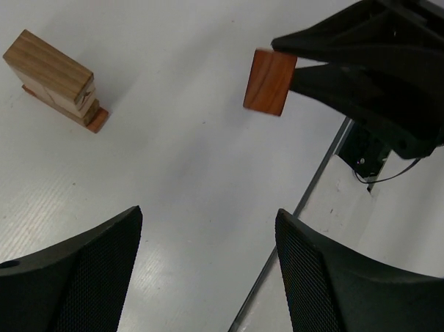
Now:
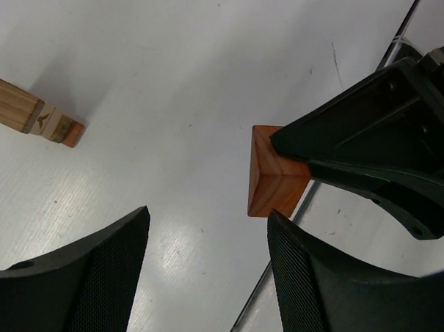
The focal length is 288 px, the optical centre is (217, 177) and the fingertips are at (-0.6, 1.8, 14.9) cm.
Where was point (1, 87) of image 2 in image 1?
[62, 59]
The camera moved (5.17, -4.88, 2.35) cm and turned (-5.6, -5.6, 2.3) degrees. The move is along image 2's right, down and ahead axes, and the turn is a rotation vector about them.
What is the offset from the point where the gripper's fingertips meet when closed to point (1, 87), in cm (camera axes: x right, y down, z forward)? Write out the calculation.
Match in image 1: (62, 59)
Lens distortion: small
Corrected for the turn = (62, 59) rotated by (5.6, 5.6, -2.3) degrees = (86, 37)
Parallax in x = 86 - 1 = 85 px
Pixels from centre = 86 - 217 = -131 px
Depth = (focal length * move right - pixels from centre * move ahead) / parallax = (288 * 5.17 - (-131) * 2.35) / 85 = (1488.96 - (-307.85)) / 85 = 1796.81 / 85 = 21.1 cm
Right of the camera: about -16.0 cm
Down from the camera: about -6.7 cm
From the fingertips = (right, down, depth) - fingertips = (-16.0, -6.7, 21.1) - (-0.6, 1.8, 14.9) = (-15.4, -8.5, 6.2) cm
Would closing now pinch that exact spot? no
